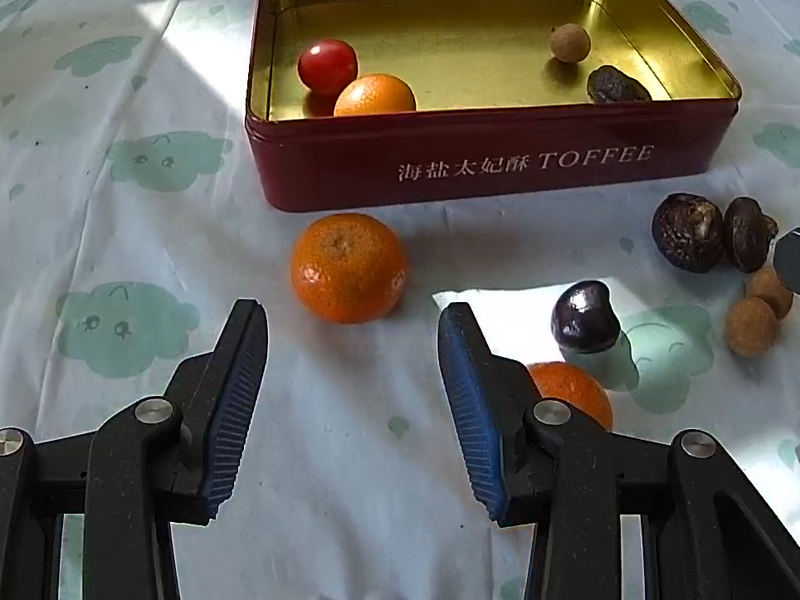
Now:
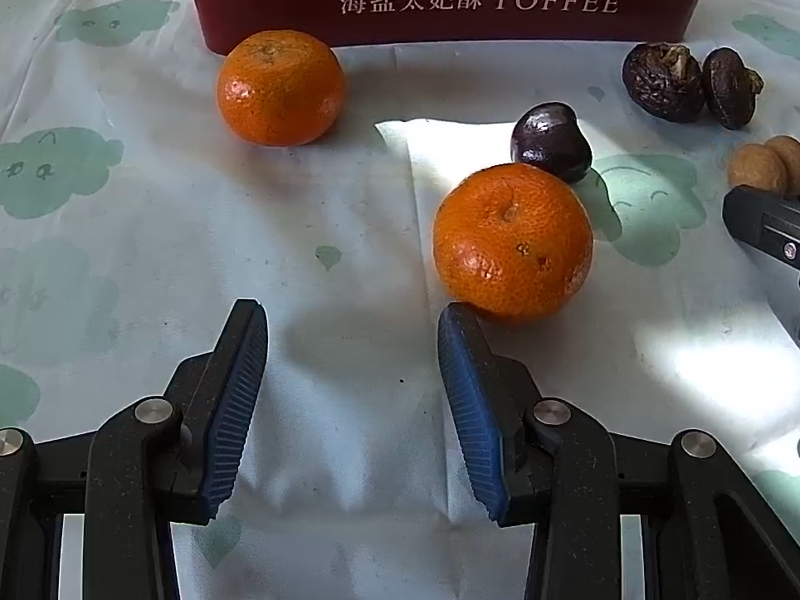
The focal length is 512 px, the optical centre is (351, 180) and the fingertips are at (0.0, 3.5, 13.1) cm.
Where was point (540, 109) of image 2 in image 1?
[578, 289]
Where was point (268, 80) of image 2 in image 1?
[343, 276]
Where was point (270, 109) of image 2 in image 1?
[345, 301]
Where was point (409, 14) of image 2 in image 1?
[461, 178]
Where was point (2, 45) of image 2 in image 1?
[52, 174]
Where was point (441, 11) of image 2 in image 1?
[490, 174]
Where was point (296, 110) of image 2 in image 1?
[368, 301]
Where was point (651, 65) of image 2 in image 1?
[678, 224]
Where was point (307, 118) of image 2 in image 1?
[376, 303]
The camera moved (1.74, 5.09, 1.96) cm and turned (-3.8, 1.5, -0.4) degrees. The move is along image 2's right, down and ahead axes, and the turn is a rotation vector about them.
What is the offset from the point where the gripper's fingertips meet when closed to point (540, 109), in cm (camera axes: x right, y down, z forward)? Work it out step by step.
In image 1: (578, 289)
Lens distortion: too large to triangulate
Depth: about 15.3 cm
Right of the camera: about 6.0 cm
Down from the camera: about -2.2 cm
From the fingertips = (right, down, depth) - fingertips = (6.0, -2.2, 15.3) - (0.0, 3.5, 13.1) = (6.0, -5.7, 2.2) cm
If I closed now, would that point be between the fingertips? no
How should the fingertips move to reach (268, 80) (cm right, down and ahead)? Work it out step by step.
In image 1: (343, 276)
Lens distortion: small
Corrected for the turn = (343, 276) rotated by (3.8, -1.5, 0.4) degrees = (329, 241)
Disparity in y = 241 - 80 = 161 px
Pixels from centre = 241 - 180 = 61 px
Depth = (focal length * move down - pixels from centre * move ahead) / disparity = (512 * 5.09 - 61 * 1.96) / 161 = (2606.08 - 119.56) / 161 = 2486.52 / 161 = 15.4 cm
Right of the camera = (x - centre x) * depth / focal length = (268 - 351) * 15.4 / 512 = -2.5 cm
Down from the camera = (y - centre y) * depth / focal length = (80 - 180) * 15.4 / 512 = -3.0 cm
From the fingertips = (right, down, depth) - fingertips = (-2.5, -3.0, 15.4) - (0.0, 3.5, 13.1) = (-2.5, -6.5, 2.3) cm
If I closed now, would that point be between the fingertips? no
